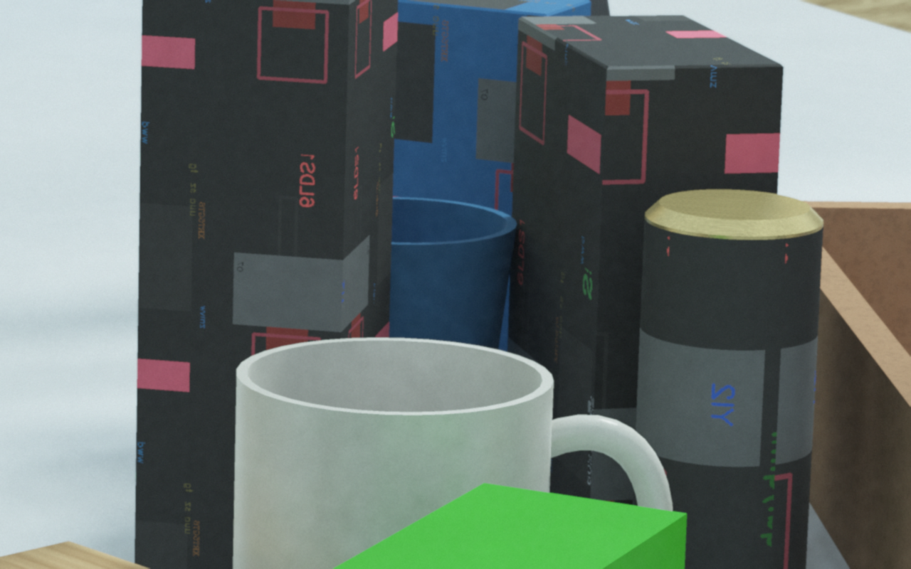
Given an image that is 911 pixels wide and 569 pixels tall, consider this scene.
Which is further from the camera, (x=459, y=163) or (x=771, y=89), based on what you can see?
(x=459, y=163)

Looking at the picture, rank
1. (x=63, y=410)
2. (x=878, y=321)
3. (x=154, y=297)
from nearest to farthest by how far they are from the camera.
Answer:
1. (x=154, y=297)
2. (x=878, y=321)
3. (x=63, y=410)

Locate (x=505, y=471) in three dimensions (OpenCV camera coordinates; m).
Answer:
(0.014, 0.051, 1.113)

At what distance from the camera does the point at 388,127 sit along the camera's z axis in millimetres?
1266

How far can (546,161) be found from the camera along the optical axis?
1299 millimetres

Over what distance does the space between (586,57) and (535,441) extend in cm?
17.5

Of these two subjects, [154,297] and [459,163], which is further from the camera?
[459,163]

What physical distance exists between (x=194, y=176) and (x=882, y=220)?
0.378 m

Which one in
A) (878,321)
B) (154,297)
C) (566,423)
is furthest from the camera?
(878,321)

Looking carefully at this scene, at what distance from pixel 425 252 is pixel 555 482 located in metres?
0.085

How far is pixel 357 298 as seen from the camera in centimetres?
123.8

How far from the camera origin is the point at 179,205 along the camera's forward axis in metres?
1.218

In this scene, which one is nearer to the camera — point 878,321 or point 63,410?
point 878,321

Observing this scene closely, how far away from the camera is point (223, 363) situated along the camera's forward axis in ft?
4.023

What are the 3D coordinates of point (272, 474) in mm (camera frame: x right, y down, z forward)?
(-50, 52, 1115)

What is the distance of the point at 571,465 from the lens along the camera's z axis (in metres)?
1.283

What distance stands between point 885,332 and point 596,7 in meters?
0.303

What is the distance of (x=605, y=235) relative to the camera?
124.7cm

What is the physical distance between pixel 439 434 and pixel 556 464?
20.4 centimetres

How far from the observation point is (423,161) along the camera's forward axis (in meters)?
1.404

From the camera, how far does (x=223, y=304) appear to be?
122.2cm

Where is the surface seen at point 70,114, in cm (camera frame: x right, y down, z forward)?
(-19.4, -8.6, 205.9)

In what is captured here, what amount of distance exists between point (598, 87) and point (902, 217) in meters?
0.295
